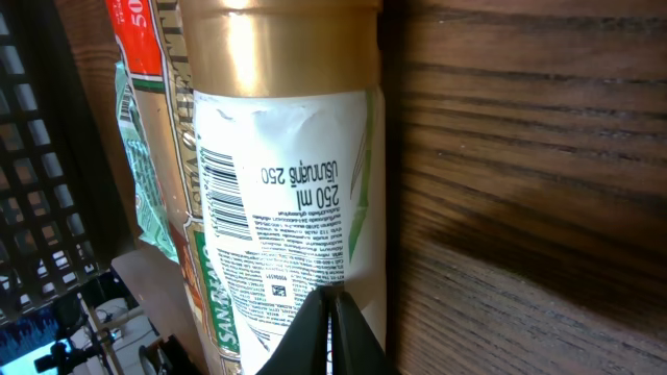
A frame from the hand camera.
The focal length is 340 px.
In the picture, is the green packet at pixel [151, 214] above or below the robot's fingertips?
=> above
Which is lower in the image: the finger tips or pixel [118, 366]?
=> pixel [118, 366]
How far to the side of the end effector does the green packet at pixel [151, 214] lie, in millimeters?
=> left by 107
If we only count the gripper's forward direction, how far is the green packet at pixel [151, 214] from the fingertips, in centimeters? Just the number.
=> 10.3
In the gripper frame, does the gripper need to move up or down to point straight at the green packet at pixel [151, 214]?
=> down
